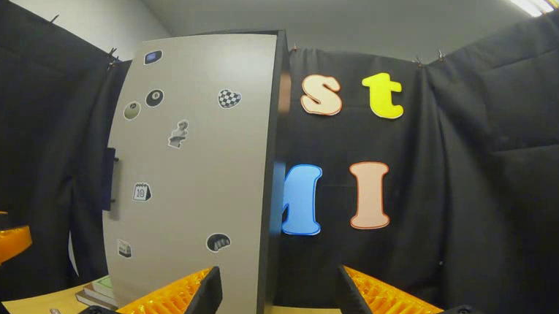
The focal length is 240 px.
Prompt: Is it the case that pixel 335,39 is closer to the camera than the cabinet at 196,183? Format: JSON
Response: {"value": false}

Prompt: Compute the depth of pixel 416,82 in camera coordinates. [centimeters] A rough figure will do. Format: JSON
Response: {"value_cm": 101}

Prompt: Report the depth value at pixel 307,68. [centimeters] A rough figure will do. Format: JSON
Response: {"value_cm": 111}

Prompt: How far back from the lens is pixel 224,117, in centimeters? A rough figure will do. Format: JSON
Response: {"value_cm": 46}

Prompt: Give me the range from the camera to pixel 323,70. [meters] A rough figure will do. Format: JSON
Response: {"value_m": 1.10}

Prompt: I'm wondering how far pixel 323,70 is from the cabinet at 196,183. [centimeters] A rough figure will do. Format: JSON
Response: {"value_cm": 95}

